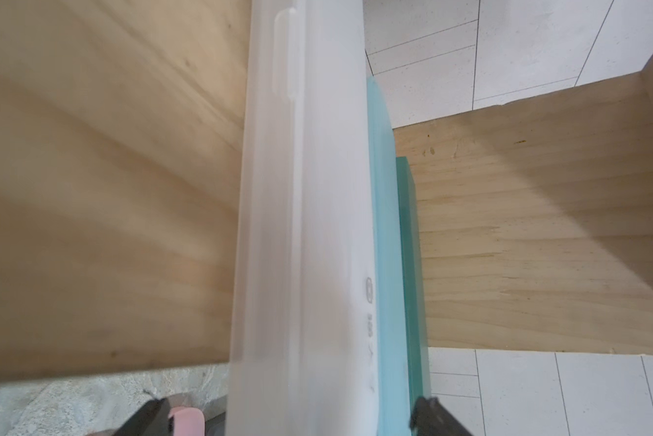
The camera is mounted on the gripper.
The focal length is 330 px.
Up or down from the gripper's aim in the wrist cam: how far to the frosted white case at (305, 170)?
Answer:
6.1cm up
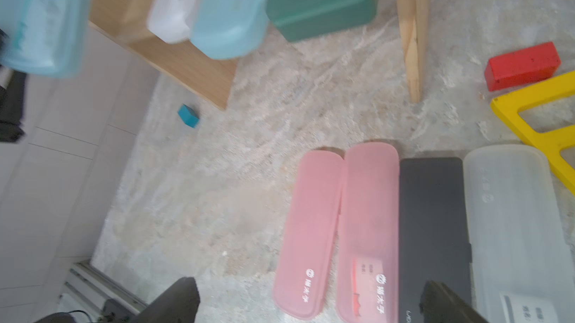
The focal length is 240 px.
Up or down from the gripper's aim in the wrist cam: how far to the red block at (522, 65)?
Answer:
5.2cm up
